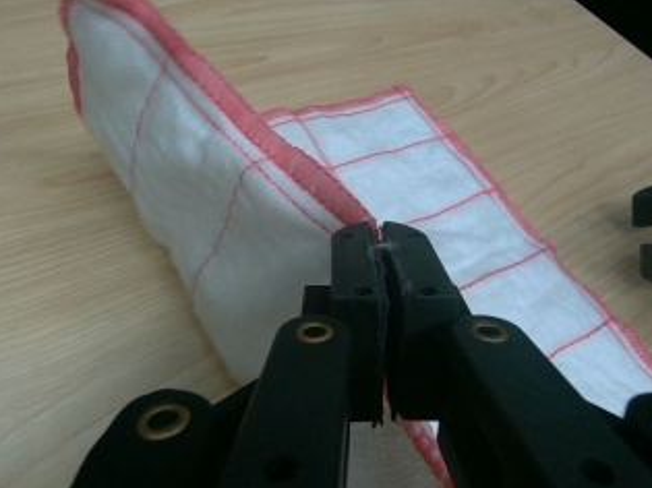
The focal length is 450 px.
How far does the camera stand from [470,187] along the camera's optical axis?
0.262 metres

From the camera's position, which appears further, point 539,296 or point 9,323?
point 539,296

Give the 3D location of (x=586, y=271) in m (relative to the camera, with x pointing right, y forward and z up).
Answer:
(0.145, 0.246, -0.015)

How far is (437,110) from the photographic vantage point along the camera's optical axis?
29.9 centimetres

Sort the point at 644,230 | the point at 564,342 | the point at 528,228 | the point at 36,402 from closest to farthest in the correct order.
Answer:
the point at 36,402, the point at 564,342, the point at 528,228, the point at 644,230

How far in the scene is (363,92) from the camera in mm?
290

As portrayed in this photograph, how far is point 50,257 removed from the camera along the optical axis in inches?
7.03

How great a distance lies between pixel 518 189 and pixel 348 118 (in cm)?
11.2

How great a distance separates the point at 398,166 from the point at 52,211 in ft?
0.567

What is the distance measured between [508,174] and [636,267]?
91 millimetres

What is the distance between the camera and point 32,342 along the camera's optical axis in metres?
0.159

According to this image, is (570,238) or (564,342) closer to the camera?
(564,342)

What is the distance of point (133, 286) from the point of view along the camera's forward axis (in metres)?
0.180

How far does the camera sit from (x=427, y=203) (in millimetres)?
245

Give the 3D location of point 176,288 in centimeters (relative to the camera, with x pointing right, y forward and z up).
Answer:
(-6.1, 18.4, -1.8)

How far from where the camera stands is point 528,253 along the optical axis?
0.242 metres

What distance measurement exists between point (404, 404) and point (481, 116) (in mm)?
270
